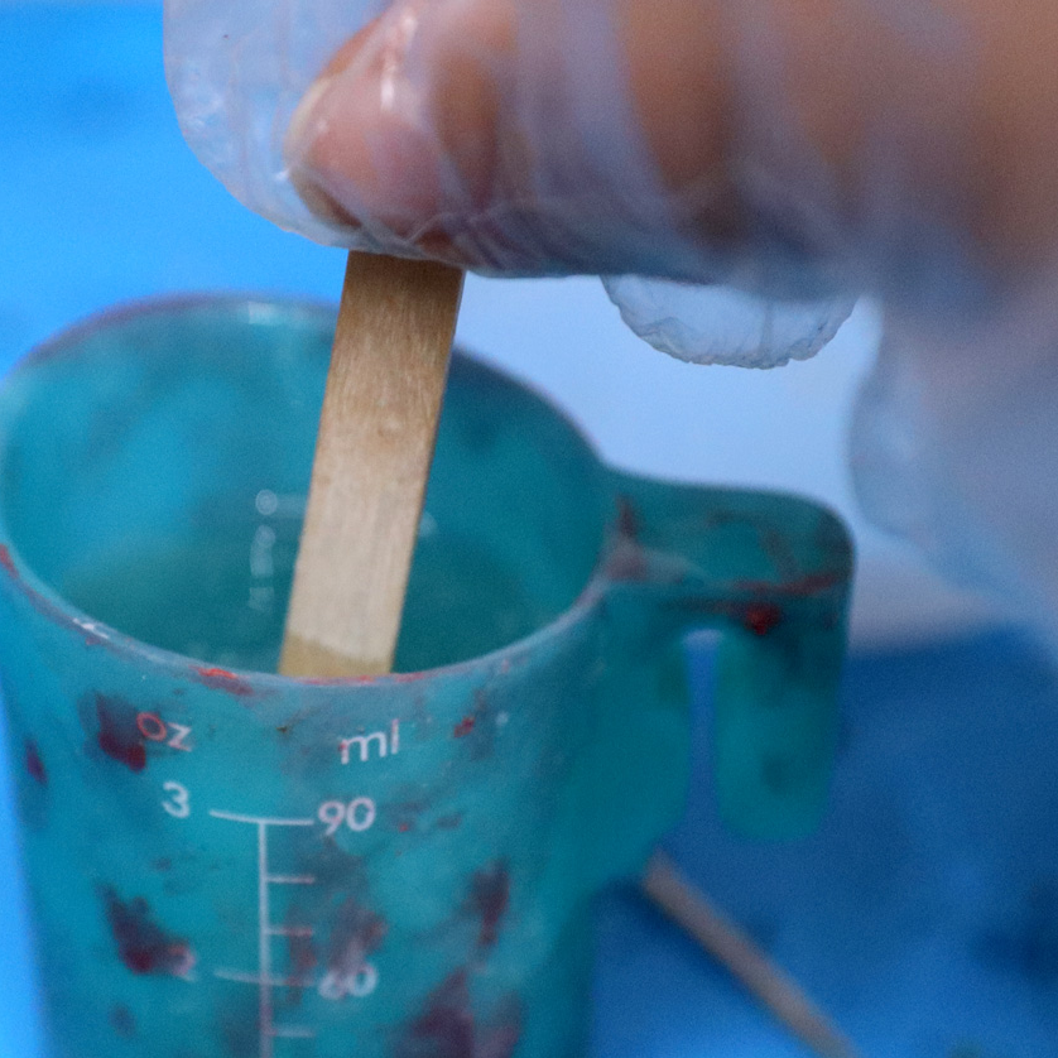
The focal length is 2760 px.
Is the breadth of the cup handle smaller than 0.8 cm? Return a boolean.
False
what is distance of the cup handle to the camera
24.4 cm.
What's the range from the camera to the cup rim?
22.5 cm.
